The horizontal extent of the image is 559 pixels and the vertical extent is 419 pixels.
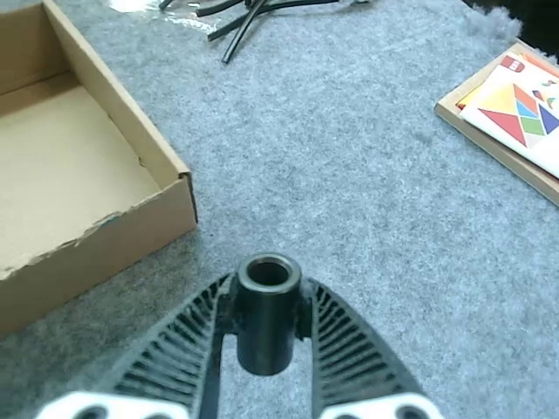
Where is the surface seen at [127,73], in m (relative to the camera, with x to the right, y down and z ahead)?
(-0.113, -0.095, 0.275)

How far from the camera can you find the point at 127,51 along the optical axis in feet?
0.942

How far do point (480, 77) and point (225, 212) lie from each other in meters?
0.230

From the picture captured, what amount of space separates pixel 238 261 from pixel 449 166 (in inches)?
6.24

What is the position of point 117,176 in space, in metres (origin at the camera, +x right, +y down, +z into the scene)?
(-0.100, -0.019, 0.229)

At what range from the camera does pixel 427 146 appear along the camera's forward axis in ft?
0.905

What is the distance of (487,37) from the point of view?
1.167 feet

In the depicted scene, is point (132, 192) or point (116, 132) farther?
point (116, 132)

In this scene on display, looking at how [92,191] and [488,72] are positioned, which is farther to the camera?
[488,72]

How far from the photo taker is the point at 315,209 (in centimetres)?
23.7

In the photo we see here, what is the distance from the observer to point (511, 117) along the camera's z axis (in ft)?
0.930

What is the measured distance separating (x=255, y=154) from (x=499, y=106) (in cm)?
18.3

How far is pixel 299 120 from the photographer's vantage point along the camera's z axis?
0.898ft

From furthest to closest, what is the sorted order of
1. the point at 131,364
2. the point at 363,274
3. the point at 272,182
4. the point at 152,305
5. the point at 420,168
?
the point at 420,168 > the point at 272,182 > the point at 363,274 > the point at 152,305 > the point at 131,364

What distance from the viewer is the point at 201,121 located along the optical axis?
261mm

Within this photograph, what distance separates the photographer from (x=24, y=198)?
0.704ft

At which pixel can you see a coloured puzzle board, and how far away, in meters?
(515, 105), 0.291 meters

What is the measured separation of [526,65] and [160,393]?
360 millimetres
